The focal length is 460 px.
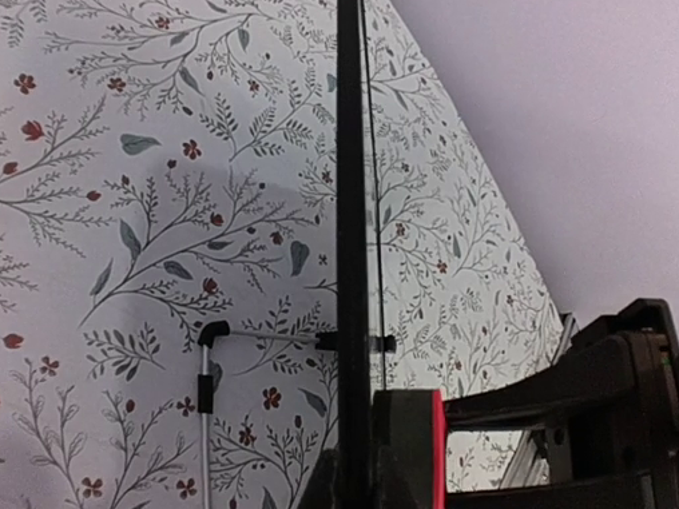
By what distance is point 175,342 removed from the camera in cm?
28.9

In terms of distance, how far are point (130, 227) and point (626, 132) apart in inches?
26.62

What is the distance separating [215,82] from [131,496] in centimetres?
33.5

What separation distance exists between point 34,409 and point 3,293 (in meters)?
0.070

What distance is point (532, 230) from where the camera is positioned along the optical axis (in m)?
0.747

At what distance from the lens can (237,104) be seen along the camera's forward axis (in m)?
0.387

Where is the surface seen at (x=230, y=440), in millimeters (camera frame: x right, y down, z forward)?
(-75, 128, 291)

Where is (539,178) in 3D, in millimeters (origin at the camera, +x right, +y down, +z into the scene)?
(335, -126, 707)

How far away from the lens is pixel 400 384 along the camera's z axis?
1.372 ft

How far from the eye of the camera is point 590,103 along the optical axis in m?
0.606

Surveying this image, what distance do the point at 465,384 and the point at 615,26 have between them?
21.95 inches

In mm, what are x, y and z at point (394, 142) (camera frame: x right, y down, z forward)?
(67, -136, 539)

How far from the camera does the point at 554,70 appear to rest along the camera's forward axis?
623mm

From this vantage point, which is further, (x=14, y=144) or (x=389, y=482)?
(x=14, y=144)

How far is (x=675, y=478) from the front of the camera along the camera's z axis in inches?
4.29

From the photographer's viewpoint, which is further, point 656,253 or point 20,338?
point 656,253

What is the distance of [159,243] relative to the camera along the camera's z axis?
0.302 m

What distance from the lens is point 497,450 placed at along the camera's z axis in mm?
492

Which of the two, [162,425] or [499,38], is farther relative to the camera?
[499,38]

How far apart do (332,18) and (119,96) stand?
33.8 cm

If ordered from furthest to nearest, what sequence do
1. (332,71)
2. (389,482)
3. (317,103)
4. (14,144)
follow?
1. (332,71)
2. (317,103)
3. (14,144)
4. (389,482)

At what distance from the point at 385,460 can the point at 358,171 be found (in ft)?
0.196

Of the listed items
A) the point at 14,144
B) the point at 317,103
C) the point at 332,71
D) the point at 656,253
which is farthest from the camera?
the point at 656,253
